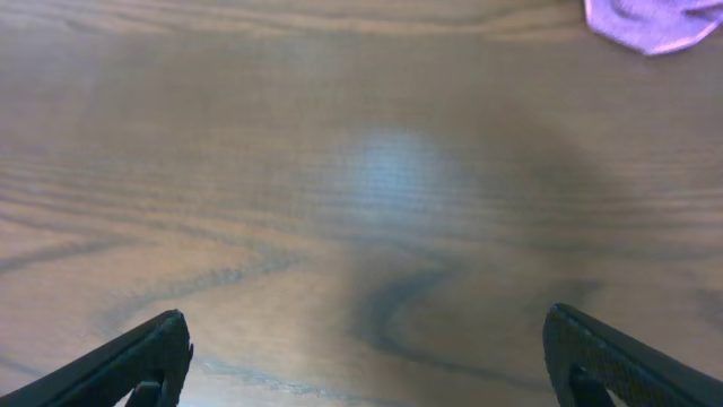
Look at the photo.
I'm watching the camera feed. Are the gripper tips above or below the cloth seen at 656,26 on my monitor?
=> Below.
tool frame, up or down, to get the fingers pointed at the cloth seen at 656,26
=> up
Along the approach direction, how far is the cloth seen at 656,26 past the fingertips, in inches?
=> 8.0
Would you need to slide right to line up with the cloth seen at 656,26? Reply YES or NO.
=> YES.
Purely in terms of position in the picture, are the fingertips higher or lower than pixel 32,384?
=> Higher.
